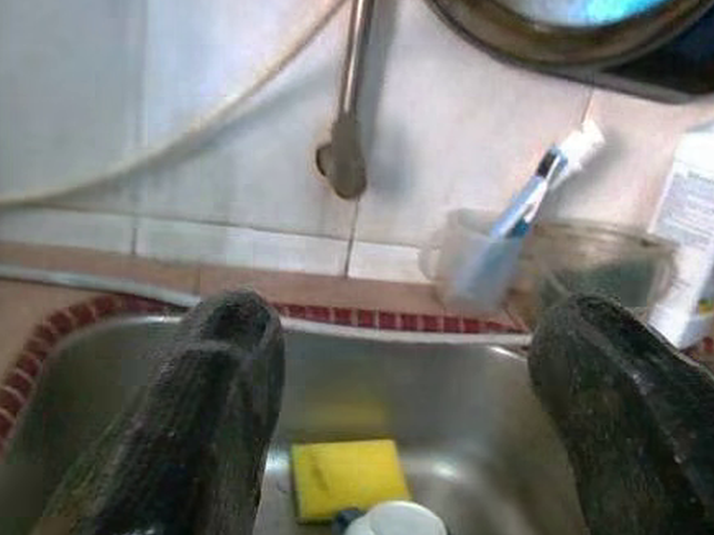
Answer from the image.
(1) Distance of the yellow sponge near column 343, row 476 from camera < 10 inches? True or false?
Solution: False
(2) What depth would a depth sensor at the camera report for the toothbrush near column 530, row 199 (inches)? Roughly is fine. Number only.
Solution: 21
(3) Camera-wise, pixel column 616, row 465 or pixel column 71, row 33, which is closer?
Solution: pixel column 616, row 465
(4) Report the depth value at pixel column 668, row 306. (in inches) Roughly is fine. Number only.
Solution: 24
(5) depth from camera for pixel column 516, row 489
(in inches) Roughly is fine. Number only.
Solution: 22
